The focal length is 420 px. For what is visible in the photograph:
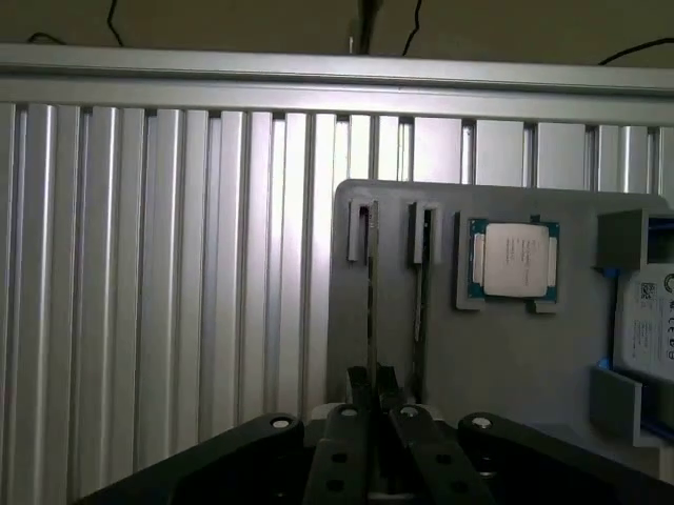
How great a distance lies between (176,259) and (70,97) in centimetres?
12.2

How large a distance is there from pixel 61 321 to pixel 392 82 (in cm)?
25.5

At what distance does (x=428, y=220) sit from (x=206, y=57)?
17.0 centimetres

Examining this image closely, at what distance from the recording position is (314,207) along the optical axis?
25.8 centimetres

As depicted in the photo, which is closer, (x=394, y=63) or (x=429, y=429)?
(x=429, y=429)

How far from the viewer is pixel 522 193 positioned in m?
0.251

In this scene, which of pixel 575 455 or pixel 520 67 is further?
pixel 520 67

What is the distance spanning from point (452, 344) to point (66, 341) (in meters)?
0.237

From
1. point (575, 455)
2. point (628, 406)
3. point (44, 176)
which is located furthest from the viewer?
point (44, 176)

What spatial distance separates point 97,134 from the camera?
0.257m

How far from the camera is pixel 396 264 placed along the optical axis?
0.249m

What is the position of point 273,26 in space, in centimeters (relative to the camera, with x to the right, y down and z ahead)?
(-16.4, -60.1, 107.2)

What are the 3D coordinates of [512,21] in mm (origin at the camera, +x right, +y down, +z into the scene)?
(458, -614, 1066)

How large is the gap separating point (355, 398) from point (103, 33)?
1.299 metres

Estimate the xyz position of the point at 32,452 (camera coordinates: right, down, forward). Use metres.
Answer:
(-0.188, 0.121, 0.253)

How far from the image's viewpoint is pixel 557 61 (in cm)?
105.8

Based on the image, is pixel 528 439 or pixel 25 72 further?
pixel 25 72

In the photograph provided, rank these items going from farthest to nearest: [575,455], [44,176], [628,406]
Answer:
[44,176] > [628,406] > [575,455]

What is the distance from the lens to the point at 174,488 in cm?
7.4

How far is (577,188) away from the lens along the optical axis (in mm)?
258

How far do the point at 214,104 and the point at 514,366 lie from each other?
24.5 cm

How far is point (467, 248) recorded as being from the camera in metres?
0.240

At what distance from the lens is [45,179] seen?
0.838 feet
